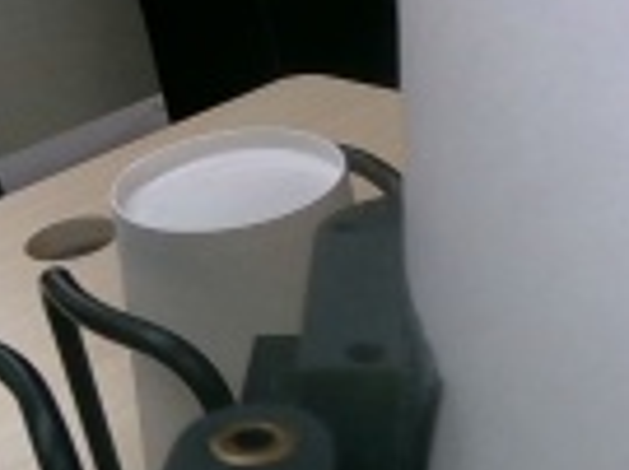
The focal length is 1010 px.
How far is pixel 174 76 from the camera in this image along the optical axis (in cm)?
154.9

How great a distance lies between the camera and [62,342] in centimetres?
24.7

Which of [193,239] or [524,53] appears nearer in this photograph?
[524,53]

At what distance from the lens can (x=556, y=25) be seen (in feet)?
0.265

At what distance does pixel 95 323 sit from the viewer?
0.693 ft

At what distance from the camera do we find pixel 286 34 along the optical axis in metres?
1.393

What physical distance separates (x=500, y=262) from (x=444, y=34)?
0.025m

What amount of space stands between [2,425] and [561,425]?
1.202 feet

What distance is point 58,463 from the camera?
0.600 ft

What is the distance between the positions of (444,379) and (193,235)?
133 millimetres

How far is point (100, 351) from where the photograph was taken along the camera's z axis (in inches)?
17.34

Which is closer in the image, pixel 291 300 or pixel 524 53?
pixel 524 53

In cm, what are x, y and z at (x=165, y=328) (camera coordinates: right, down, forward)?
(-3.2, 2.0, 22.2)

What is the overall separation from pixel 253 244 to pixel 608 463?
14.9cm

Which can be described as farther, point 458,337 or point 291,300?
point 291,300

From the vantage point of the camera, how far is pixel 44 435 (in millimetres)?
186

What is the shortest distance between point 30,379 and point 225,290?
0.043m

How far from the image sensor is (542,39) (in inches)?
3.22

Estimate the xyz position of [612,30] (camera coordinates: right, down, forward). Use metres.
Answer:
(0.023, -0.016, 0.076)

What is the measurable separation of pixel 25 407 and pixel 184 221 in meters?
0.050

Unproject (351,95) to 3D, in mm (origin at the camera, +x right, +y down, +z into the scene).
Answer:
(26, -95, 687)
